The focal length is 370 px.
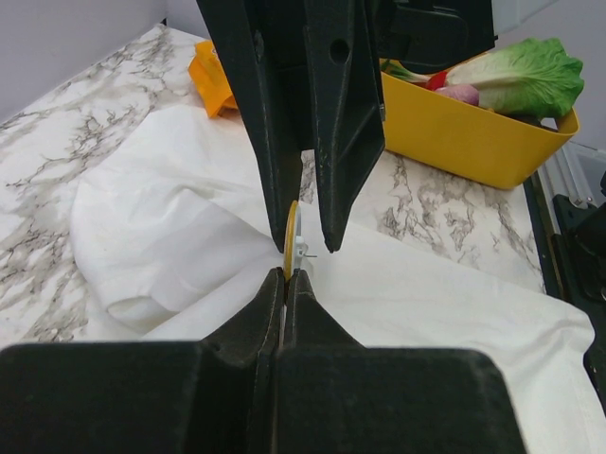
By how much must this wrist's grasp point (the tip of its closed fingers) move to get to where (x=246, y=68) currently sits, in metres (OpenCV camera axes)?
(-0.019, -0.089, 0.009)

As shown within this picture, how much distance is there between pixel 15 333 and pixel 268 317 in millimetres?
316

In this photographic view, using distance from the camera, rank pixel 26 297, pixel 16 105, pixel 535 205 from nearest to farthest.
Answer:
1. pixel 26 297
2. pixel 16 105
3. pixel 535 205

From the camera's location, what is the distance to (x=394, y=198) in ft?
1.673

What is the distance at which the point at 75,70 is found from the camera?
548mm

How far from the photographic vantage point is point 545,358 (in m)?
0.382

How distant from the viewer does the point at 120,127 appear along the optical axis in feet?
1.615

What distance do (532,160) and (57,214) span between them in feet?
1.948

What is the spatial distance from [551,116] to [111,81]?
25.76 inches

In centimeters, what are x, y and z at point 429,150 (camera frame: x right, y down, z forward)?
(18.2, -11.8, 54.2)

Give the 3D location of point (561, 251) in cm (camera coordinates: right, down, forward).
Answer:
(35.2, 2.7, 50.4)

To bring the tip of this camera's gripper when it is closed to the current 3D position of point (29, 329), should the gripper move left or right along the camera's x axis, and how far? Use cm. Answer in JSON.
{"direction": "left", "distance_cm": 22.4}

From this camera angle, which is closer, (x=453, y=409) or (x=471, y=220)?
(x=453, y=409)

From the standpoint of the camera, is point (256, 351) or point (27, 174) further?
point (27, 174)

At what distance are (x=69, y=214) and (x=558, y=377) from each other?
0.531 m

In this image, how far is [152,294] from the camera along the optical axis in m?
0.347

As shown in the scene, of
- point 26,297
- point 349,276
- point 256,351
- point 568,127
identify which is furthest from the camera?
point 568,127

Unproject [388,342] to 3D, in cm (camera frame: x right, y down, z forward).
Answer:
(8.2, 10.9, 36.3)

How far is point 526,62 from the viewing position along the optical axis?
514 mm

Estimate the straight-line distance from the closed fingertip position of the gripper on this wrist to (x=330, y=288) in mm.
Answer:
247

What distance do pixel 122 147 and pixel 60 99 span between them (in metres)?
0.139

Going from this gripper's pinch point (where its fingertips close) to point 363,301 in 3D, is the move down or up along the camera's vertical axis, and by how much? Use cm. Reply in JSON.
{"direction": "down", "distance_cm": 5.4}

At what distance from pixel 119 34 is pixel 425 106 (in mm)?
517

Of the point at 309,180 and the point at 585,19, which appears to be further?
the point at 585,19

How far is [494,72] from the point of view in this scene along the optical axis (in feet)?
1.705

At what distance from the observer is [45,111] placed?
48.4 cm

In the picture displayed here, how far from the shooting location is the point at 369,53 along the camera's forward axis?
0.544 feet
